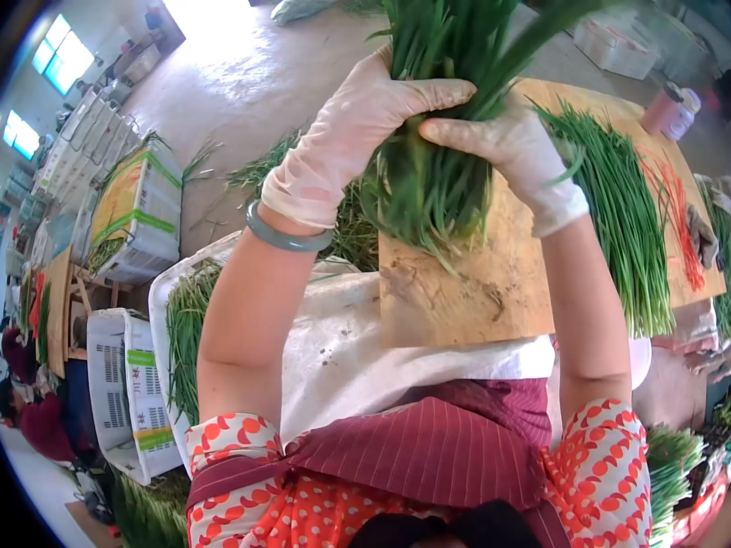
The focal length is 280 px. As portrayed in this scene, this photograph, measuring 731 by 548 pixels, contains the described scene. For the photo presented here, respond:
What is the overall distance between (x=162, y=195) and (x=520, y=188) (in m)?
1.42

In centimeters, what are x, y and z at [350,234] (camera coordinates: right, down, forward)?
(-4.3, -11.4, 81.7)

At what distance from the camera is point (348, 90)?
0.498 feet

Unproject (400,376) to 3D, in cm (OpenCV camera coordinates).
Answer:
(4.5, 13.8, 35.8)

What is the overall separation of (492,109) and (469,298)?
286 mm

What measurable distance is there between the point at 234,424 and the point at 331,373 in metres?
0.25

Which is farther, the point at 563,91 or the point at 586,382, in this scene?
the point at 563,91

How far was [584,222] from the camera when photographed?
16.0 cm

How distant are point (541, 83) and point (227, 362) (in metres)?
0.81

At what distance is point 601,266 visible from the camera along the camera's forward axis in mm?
166

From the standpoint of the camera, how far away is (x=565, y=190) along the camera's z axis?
15.3 cm

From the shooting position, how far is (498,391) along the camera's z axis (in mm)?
345

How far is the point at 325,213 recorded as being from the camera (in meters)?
0.20

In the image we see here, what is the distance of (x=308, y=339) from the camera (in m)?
0.46

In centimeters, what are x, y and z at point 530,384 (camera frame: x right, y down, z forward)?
(24.7, 17.1, 34.9)

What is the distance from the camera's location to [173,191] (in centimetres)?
114.4

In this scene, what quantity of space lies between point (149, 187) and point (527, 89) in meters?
1.44

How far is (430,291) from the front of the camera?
0.40 metres

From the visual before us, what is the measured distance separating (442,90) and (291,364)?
0.42 metres
